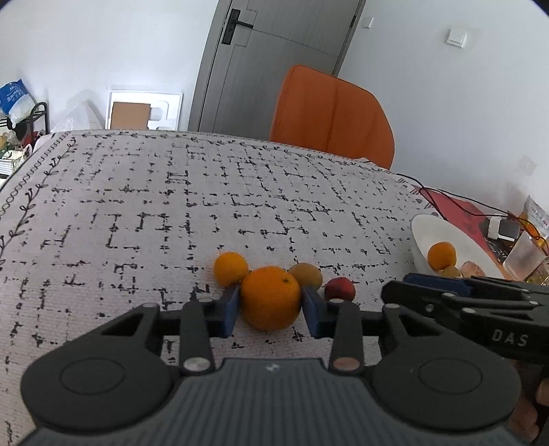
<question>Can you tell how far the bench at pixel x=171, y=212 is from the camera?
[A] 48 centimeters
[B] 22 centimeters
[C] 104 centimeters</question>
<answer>B</answer>
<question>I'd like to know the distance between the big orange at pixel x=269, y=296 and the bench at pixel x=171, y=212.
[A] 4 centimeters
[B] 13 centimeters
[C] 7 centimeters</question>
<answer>B</answer>
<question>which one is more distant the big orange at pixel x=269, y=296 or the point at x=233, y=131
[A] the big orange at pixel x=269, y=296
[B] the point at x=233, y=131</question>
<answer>B</answer>
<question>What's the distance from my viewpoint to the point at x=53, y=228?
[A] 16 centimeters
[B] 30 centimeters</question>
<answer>A</answer>
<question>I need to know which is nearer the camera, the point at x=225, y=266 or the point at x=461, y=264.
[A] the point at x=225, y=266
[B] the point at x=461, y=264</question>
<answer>A</answer>
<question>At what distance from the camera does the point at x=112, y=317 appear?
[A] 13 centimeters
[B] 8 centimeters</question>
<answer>A</answer>
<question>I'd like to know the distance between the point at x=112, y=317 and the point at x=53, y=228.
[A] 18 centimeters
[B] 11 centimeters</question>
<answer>B</answer>
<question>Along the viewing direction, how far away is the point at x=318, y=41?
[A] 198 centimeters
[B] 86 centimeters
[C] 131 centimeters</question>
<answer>C</answer>
